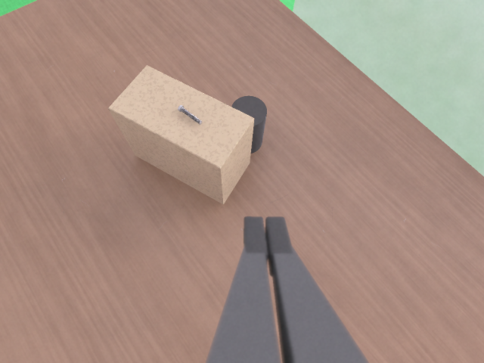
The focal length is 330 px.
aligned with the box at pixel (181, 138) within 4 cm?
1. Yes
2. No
2. No
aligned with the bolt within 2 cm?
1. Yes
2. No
2. No
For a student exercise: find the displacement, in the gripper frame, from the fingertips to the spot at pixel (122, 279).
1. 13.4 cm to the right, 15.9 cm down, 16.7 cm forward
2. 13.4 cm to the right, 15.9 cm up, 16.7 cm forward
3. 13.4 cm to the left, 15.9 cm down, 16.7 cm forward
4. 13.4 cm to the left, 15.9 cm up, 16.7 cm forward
3. 13.4 cm to the left, 15.9 cm down, 16.7 cm forward
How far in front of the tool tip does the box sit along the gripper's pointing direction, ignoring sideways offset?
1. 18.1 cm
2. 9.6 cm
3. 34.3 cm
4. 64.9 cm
1. 18.1 cm
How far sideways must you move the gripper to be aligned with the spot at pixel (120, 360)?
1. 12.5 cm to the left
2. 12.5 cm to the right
1. 12.5 cm to the left
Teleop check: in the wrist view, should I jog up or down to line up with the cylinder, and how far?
0.2 cm up
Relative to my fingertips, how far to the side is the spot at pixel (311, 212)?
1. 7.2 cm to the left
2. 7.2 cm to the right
2. 7.2 cm to the right
